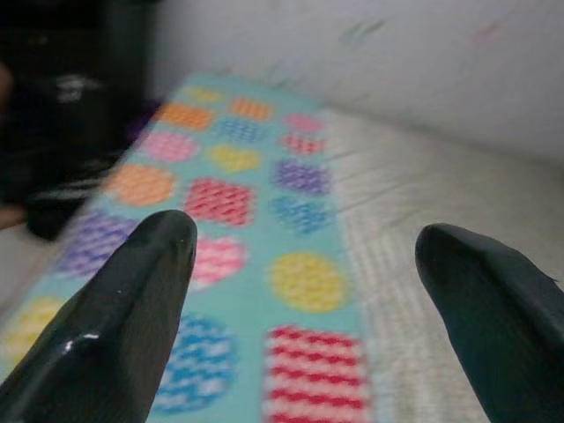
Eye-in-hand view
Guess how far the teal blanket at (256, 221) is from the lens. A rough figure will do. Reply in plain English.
Measured from the camera, the teal blanket at (256, 221) is 695mm away.
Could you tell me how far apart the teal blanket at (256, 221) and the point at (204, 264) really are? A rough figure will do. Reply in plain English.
Going straight from the teal blanket at (256, 221) to the point at (204, 264) covers 157mm.
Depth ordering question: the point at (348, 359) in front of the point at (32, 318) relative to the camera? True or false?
false
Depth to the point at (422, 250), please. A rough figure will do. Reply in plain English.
The camera sees the point at (422, 250) at a depth of 101mm.
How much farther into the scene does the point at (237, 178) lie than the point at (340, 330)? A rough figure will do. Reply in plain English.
The point at (237, 178) sits deeper in the scene than the point at (340, 330), by 258mm.
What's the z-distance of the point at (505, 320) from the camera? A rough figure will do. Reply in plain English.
The depth of the point at (505, 320) is 66mm.
